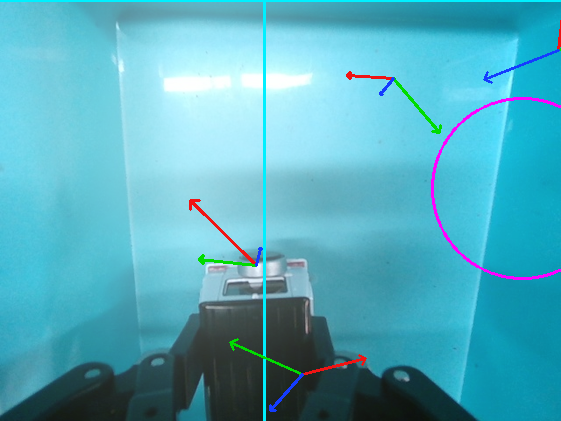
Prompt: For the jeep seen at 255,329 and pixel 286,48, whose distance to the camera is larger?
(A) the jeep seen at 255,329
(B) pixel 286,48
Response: (B) pixel 286,48

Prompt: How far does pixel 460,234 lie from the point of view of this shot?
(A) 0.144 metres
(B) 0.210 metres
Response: (B) 0.210 metres

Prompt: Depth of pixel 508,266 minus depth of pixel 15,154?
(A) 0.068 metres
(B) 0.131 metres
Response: (A) 0.068 metres

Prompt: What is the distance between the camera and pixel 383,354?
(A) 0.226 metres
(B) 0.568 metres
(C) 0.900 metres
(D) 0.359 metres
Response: (A) 0.226 metres

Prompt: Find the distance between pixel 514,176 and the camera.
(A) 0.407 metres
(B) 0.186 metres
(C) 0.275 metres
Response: (B) 0.186 metres

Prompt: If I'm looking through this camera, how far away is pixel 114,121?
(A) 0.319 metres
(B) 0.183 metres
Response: (B) 0.183 metres

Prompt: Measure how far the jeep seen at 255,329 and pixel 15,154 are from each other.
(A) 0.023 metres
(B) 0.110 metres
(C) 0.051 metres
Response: (B) 0.110 metres

